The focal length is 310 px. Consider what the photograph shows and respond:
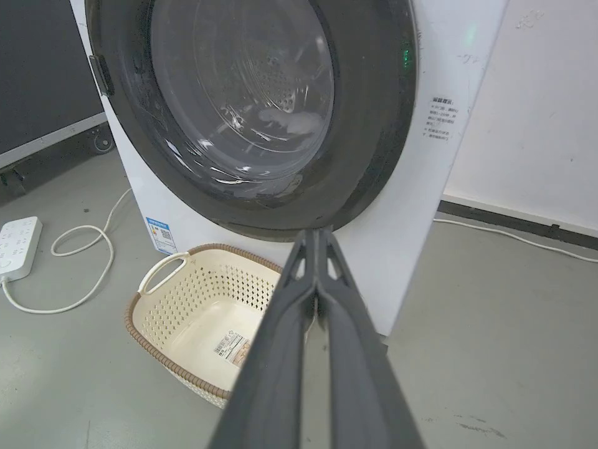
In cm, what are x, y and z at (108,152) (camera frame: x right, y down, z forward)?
(-81.9, -31.0, 132.1)

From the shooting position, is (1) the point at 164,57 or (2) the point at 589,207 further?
(2) the point at 589,207

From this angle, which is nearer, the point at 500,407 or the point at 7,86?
the point at 500,407

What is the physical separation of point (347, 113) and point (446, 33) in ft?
0.40

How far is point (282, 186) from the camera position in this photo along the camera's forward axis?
458 millimetres

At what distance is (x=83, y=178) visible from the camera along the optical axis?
1.15 m

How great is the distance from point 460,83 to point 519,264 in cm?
70.2

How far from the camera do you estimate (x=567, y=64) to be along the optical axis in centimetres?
64.8

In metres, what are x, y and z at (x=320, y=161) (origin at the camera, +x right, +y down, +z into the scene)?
(0.028, -0.082, 0.397)

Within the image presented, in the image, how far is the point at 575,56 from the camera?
634 millimetres

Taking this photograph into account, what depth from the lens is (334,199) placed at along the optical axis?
41.0 centimetres

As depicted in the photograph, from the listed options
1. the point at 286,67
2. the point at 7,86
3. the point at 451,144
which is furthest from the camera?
the point at 7,86

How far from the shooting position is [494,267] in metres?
0.80

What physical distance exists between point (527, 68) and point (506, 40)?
3.28 inches

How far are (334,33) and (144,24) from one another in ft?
0.99

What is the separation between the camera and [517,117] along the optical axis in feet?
2.46

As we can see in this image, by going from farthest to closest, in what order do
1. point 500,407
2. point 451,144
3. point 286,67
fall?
point 500,407 → point 286,67 → point 451,144

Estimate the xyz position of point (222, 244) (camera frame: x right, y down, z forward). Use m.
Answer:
(-0.157, 0.041, 0.632)

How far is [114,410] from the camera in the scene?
0.53m

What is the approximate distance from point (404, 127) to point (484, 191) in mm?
723

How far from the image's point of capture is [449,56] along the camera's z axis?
30.4cm

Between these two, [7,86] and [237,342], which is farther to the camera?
[7,86]

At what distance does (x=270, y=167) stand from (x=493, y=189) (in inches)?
28.30
